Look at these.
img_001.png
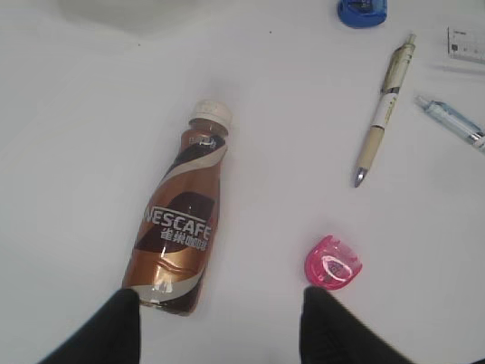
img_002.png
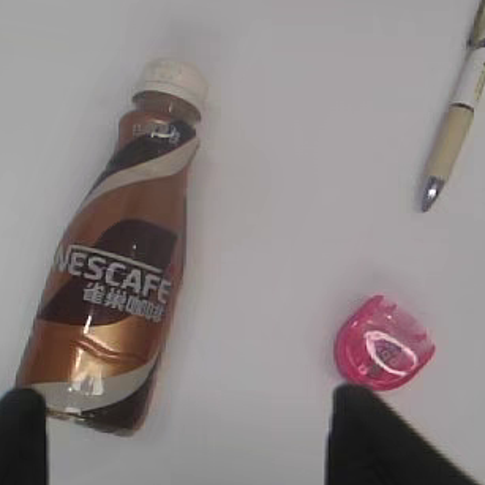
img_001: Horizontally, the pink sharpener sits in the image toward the right.
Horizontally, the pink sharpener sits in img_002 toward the right.
